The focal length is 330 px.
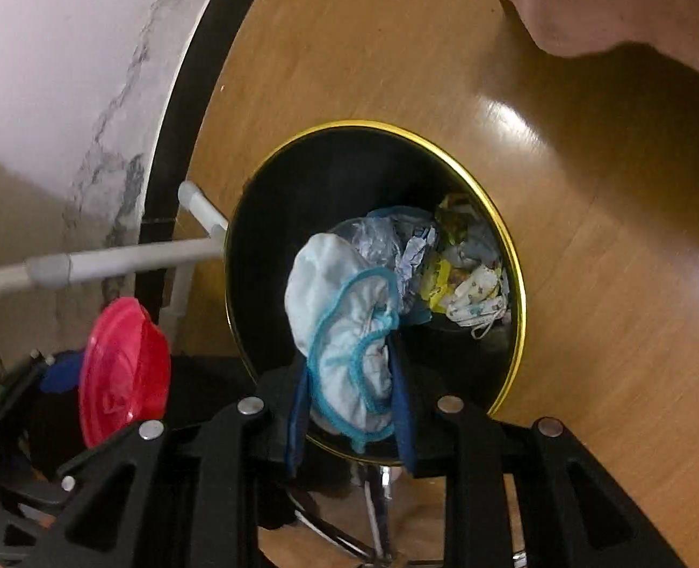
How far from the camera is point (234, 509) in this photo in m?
0.053

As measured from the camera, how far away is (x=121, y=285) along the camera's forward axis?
775mm

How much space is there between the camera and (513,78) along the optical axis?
0.323 metres

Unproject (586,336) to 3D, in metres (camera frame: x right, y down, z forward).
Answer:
(0.296, 0.070, 0.334)

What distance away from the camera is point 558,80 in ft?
0.944

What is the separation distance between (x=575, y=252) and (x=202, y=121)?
81.0cm

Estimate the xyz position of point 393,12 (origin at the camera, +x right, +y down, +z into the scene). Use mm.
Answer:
(69, -420, 382)

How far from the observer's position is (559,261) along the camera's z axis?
344 mm

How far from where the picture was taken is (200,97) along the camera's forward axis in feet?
2.092

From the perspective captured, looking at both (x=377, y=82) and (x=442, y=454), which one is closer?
(x=442, y=454)

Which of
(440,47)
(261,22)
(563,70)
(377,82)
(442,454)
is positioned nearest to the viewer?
(442,454)

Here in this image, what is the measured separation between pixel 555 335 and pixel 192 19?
2.897ft

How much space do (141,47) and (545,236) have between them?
31.17 inches

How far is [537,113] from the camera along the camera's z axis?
1.047 feet

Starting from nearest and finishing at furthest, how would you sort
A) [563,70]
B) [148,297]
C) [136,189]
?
1. [563,70]
2. [136,189]
3. [148,297]

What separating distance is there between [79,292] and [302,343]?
87.6 centimetres

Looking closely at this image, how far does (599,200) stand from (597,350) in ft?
0.606

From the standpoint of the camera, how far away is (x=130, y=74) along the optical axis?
46.9cm

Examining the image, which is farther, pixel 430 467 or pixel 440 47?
pixel 440 47

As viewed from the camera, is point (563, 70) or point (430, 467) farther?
point (563, 70)

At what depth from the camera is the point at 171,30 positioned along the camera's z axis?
46.4cm

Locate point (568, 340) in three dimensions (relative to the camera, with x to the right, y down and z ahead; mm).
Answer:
(277, 75, 348)

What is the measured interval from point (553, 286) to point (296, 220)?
1.023ft
